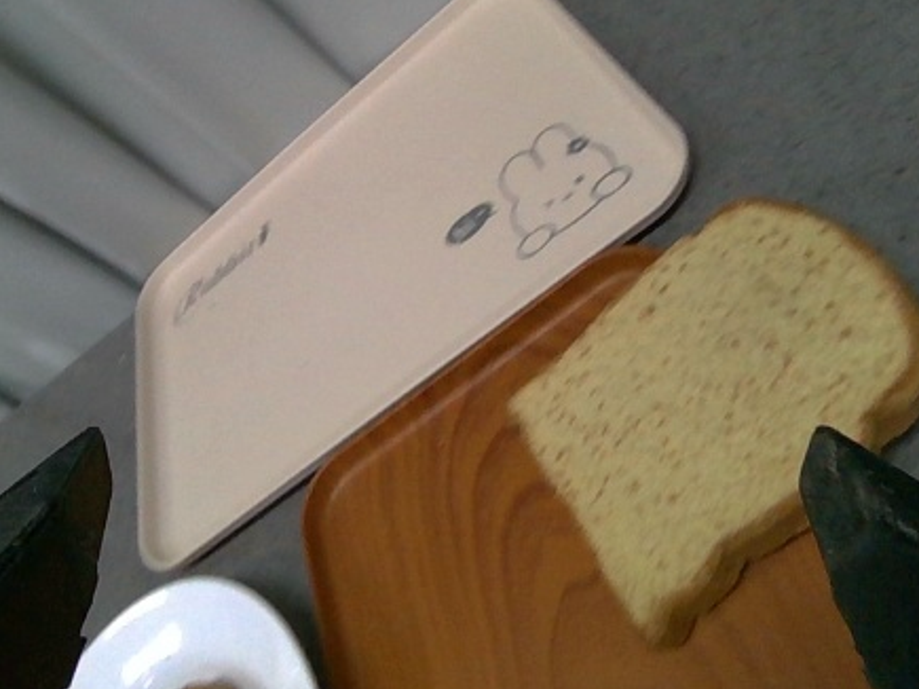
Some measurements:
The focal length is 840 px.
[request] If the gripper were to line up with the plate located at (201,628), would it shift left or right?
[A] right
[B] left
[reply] B
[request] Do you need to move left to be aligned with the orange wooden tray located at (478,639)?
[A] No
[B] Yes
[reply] A
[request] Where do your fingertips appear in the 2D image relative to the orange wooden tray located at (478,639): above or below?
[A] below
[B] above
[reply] B
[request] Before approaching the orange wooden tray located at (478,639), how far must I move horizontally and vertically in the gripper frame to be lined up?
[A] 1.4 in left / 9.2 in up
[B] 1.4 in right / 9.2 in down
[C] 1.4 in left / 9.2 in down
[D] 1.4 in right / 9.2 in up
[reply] B
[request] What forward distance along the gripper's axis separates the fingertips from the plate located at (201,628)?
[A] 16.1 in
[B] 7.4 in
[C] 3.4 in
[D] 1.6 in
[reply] B
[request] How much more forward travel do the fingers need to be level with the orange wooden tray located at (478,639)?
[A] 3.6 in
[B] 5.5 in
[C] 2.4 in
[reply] B
